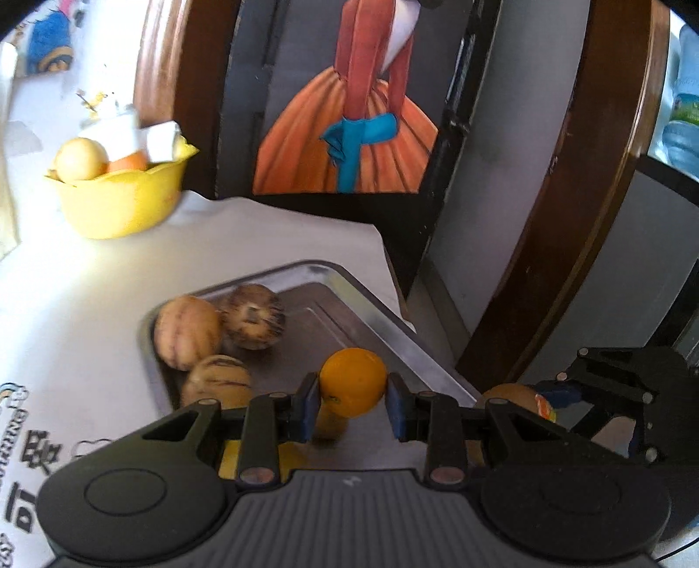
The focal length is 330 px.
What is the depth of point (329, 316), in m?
0.29
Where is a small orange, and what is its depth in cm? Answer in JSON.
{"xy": [353, 377], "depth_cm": 14.3}
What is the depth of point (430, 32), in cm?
67.6
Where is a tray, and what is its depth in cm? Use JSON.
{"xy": [331, 312], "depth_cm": 29.2}
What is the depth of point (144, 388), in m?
0.19
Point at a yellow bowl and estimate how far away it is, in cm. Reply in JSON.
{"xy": [117, 204], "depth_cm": 27.7}
